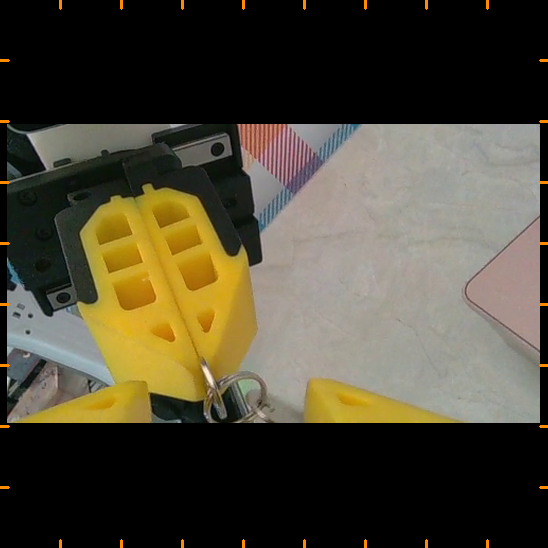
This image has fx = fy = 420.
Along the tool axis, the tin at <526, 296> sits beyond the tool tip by 0.194 m.
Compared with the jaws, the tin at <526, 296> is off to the right.
